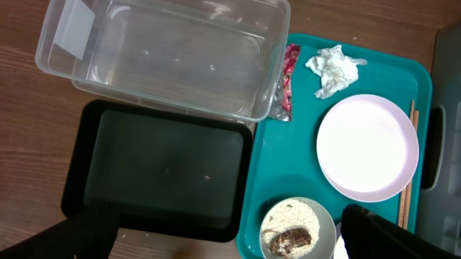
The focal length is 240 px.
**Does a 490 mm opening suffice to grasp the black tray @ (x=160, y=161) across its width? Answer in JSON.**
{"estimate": true}

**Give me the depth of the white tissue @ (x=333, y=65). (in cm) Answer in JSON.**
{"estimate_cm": 40.3}

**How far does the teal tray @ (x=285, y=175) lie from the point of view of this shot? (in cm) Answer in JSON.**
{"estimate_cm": 41.1}

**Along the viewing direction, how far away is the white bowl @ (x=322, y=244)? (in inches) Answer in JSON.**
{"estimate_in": 15.0}

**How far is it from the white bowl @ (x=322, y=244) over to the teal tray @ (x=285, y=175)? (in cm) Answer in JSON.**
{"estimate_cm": 12.4}

